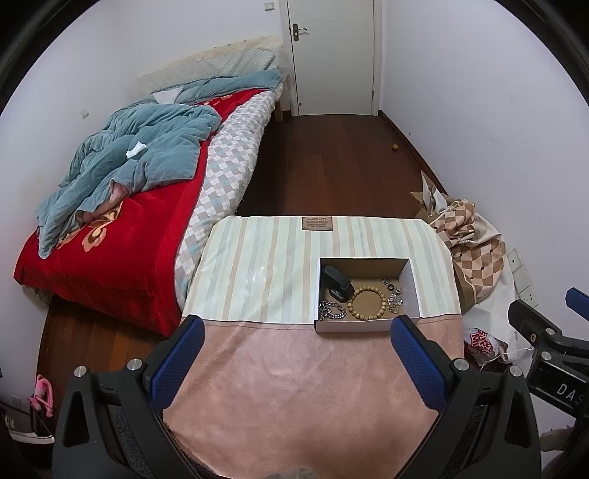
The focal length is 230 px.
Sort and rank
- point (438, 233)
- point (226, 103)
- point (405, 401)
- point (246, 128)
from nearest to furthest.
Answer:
point (405, 401)
point (438, 233)
point (246, 128)
point (226, 103)

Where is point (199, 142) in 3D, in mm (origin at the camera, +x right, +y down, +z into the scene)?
(-376, -419, 752)

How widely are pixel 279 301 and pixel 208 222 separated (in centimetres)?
29.8

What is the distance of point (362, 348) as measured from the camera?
1.212 ft

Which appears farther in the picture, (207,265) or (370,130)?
(370,130)

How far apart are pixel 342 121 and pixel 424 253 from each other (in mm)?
1992

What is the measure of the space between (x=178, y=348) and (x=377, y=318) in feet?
1.280

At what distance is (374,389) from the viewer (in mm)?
322

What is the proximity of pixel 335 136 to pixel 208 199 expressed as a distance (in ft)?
5.007

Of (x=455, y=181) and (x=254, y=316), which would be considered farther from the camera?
(x=455, y=181)

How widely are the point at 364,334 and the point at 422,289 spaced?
16.6cm

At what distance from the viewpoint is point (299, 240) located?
525 millimetres

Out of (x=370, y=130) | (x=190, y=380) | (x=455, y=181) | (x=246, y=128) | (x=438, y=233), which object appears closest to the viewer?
(x=190, y=380)

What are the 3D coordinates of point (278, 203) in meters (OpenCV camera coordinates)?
(-0.101, -0.273, 1.286)

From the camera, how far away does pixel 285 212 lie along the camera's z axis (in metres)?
1.236

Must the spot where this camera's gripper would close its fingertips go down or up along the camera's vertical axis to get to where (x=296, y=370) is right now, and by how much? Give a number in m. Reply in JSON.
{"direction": "down", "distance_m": 0.176}

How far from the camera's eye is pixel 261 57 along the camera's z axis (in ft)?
4.789

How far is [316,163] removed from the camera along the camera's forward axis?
151.2 cm

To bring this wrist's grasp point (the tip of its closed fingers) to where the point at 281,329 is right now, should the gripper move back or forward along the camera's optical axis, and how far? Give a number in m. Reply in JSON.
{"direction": "forward", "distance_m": 0.275}

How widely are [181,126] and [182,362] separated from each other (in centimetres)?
95.0

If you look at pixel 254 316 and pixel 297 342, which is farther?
pixel 254 316

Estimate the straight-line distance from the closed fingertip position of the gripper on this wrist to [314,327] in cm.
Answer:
26.6

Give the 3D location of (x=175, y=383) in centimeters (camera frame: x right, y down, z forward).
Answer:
(-5.0, 5.5, 7.2)

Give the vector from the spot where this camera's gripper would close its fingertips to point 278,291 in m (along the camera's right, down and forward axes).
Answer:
(-0.035, 0.049, 0.321)

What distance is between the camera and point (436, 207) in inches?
34.80

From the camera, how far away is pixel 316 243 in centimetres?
51.7

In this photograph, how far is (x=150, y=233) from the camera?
1.648ft
